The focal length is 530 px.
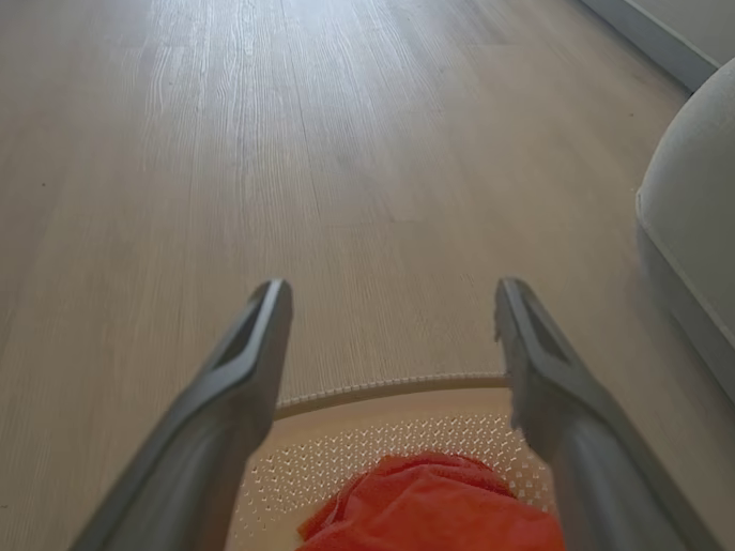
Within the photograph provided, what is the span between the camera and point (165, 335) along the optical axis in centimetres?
61.6

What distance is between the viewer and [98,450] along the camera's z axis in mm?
530

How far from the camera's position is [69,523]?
1.600 ft

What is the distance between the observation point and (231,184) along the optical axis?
79.3 cm

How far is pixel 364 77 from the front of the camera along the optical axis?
3.365 ft

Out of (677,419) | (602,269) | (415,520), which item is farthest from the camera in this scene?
(602,269)

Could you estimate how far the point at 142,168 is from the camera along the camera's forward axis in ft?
2.652

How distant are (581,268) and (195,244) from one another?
0.521 m

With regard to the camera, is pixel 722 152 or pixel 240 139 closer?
pixel 722 152

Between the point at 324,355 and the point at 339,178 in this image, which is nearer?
the point at 324,355

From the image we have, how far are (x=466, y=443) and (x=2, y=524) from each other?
1.345 ft

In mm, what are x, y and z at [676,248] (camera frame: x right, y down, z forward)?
(348, -29, 569)

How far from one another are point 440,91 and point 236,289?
593 millimetres

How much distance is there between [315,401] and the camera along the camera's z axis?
0.393 meters

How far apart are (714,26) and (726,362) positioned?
2.380 ft

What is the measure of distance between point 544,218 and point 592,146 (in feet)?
0.812

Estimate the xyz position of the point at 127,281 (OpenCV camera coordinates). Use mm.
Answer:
(-291, 7, 664)

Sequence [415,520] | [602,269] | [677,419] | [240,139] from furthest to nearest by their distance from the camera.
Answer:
[240,139], [602,269], [677,419], [415,520]

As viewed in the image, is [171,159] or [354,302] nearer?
[354,302]

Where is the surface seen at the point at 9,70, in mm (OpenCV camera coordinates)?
(-667, -382, 983)

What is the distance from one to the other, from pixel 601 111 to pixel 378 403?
33.30 inches

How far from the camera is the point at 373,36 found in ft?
3.775

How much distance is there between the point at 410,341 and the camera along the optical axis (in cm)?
62.1
